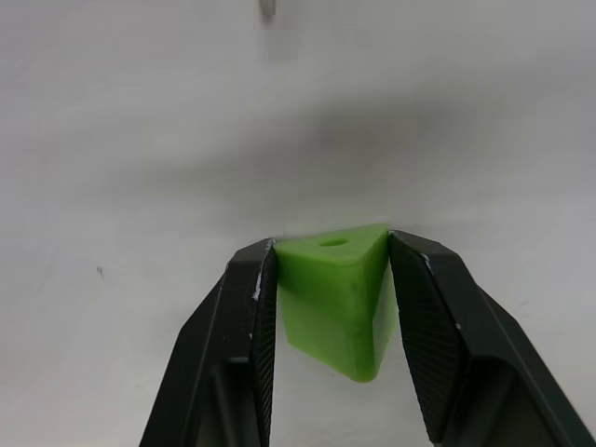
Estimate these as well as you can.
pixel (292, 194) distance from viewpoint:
0.097 metres
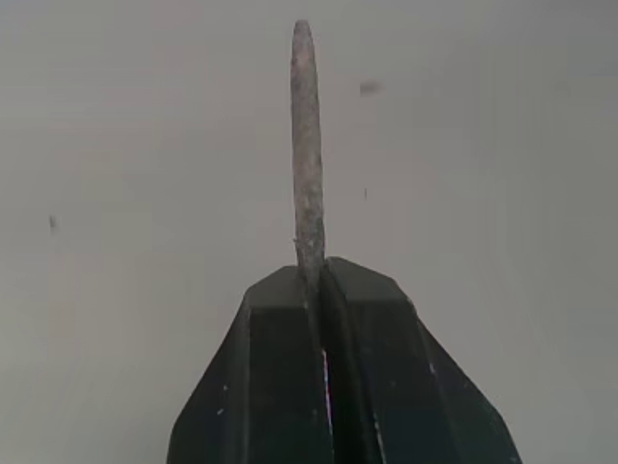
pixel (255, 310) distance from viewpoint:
0.076 metres
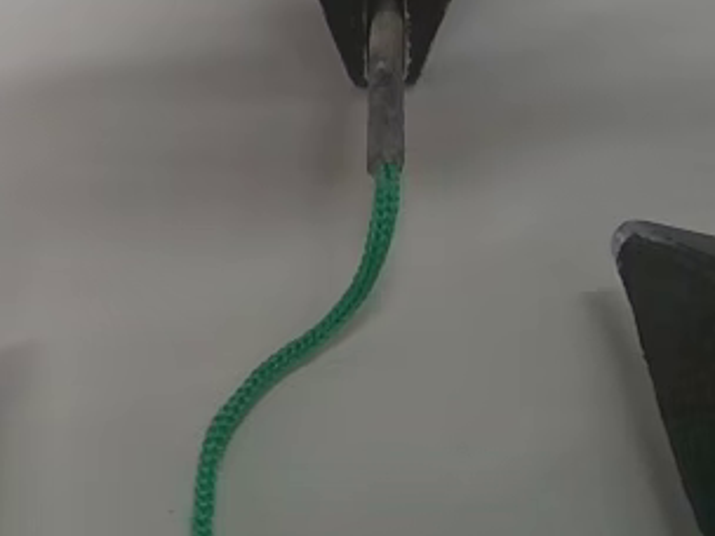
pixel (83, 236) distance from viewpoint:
0.125 metres
